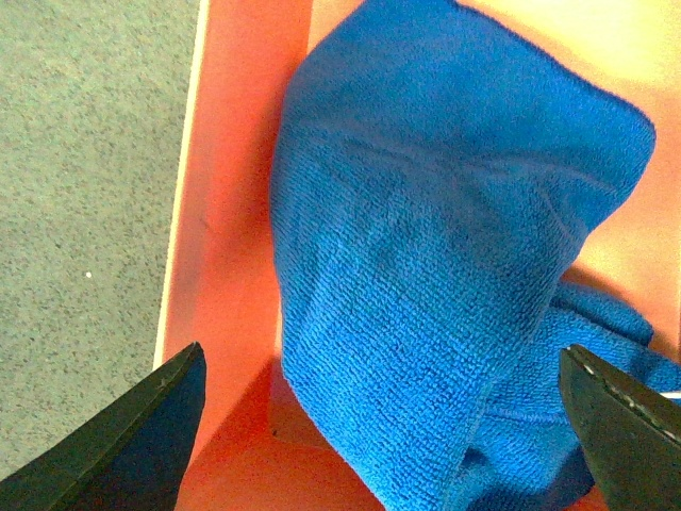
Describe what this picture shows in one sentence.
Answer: A crumpled blue cloth lies inside an orange-red container on a speckled grey-green surface, with two dark gripper fingers at the bottom edge of the view.
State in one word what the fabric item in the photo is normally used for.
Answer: Drying
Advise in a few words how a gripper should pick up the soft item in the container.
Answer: Pinch a raised fold and lift.
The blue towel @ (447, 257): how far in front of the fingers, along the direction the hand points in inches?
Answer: 2.4 inches
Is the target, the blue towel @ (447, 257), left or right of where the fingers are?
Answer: Right
